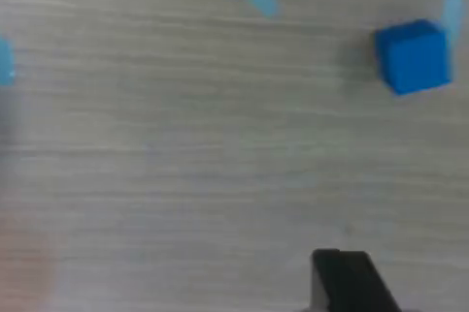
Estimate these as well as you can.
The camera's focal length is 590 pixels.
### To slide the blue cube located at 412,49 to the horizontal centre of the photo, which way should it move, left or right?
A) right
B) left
B

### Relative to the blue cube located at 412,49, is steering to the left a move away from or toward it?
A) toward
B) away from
B

